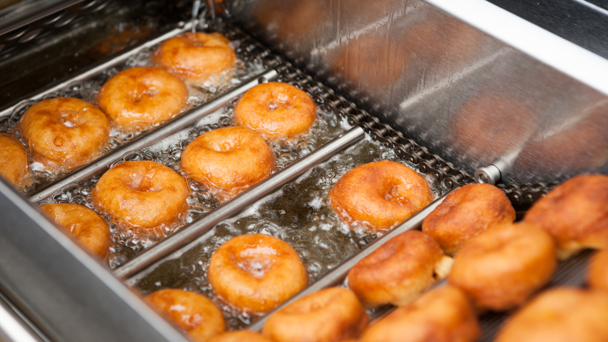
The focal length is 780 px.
[request] need width of the metal divider bar at column 149, row 137
(Unit: cm) Roughly is fine. Number only.
[reply] 1
[request] Verify: width of the donut at column 504, row 266 > 3.1 centimeters? (yes/no)
[reply] Yes
[request] How far is the metal divider bar at column 149, row 137 from me, looking through this camera? (Unit: cm) Roughly is fine. Number only.
[reply] 74
[request] Estimate the distance between the camera and the donut at column 504, row 266. (Unit: cm) Roughly is fine. Number only.
[reply] 52
[request] how far the donut at column 504, row 266 from the metal divider bar at column 149, row 137
(Unit: cm) Roughly is fine. Number only.
[reply] 37
